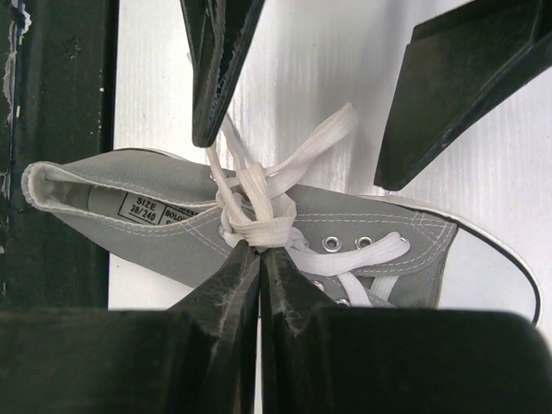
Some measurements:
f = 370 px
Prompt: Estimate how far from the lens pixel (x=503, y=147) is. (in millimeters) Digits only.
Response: 218

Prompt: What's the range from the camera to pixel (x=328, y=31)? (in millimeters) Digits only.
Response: 228

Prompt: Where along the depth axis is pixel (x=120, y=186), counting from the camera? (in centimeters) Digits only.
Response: 17.5

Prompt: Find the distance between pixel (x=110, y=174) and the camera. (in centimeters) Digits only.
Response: 17.7

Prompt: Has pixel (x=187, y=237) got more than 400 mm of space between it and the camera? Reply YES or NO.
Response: NO.

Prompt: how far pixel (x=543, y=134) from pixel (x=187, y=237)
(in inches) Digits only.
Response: 8.2

